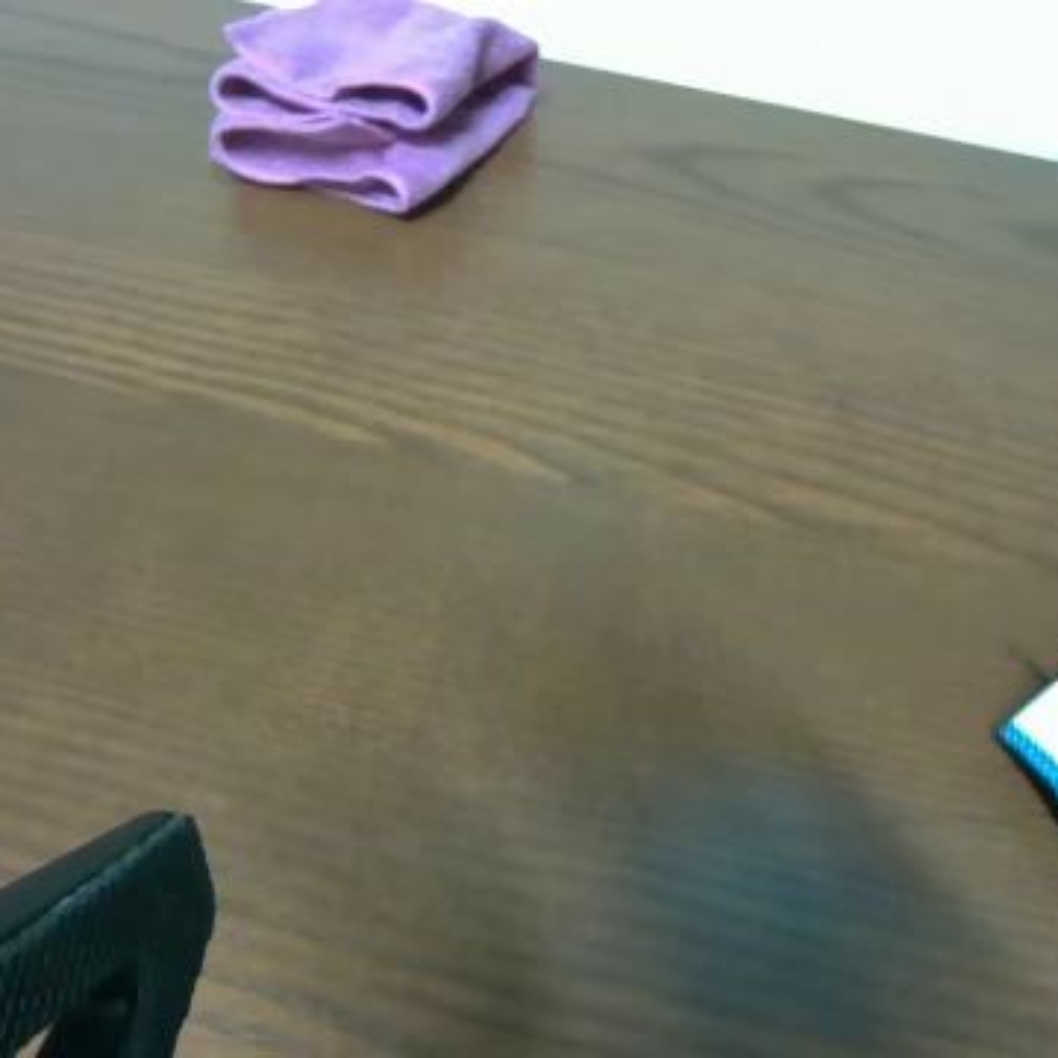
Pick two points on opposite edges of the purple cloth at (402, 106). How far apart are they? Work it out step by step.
Real size ~ 12.9 cm
Endpoints: (225, 65), (509, 131)
Size in the image = sqrt((509 - 225)**2 + (131 - 65)**2) = 292 px
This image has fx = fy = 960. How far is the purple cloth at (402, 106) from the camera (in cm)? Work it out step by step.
Depth = focal length * real size / size in the image = 960 * 12.9 / 292 = 42.4 cm
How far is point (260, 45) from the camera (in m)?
0.420
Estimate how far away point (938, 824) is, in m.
0.254
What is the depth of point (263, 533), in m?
0.289
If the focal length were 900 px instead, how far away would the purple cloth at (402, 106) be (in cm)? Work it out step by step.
Depth = focal length * real size / size in the image = 900 * 12.9 / 292 = 39.8 cm
